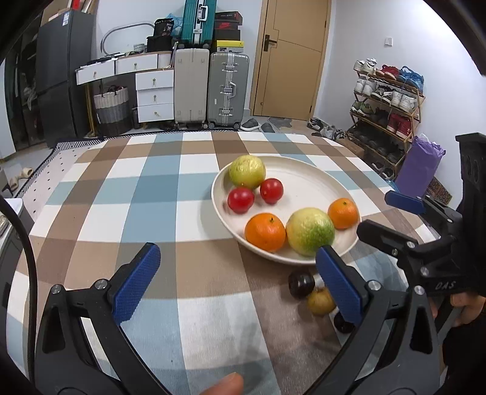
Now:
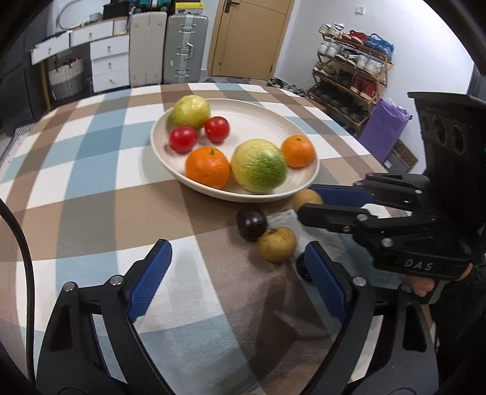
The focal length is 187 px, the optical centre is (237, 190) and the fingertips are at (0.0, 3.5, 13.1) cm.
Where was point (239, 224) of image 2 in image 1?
[290, 284]
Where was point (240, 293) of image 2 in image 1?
[285, 341]
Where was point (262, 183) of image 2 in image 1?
[313, 249]
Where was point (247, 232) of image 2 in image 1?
[297, 291]
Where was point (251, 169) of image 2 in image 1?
[305, 238]
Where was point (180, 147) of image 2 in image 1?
[238, 208]
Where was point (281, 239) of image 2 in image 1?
[325, 297]
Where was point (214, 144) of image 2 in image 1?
[269, 205]
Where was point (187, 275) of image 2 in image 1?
[240, 325]
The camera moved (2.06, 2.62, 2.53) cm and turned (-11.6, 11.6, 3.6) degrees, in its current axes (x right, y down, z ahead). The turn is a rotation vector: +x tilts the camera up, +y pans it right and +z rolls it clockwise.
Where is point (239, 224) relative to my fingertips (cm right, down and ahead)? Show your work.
Match in image 1: (290, 284)
Lens distortion: too large to triangulate
Estimated depth ≈ 16.3 cm
Right of the camera = (x - centre x) · depth / focal length = (239 - 237) · 16.3 / 187 = 0.2 cm
Down from the camera = (y - centre y) · depth / focal length = (224 - 190) · 16.3 / 187 = 3.0 cm
From the fingertips = (right, down, depth) - fingertips = (0.2, 3.0, 16.3) - (0.0, 3.5, 13.1) = (0.2, -0.5, 3.2) cm
Is that point where the fingertips would close? no
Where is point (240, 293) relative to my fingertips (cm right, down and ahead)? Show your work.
Match in image 1: (285, 341)
Lens distortion: too large to triangulate
Estimated depth ≈ 13.4 cm
Right of the camera ≈ 0.2 cm
Down from the camera ≈ 8.2 cm
From the fingertips = (right, down, depth) - fingertips = (0.2, 8.2, 13.4) - (0.0, 3.5, 13.1) = (0.2, 4.7, 0.3) cm
Is that point where the fingertips would close? no
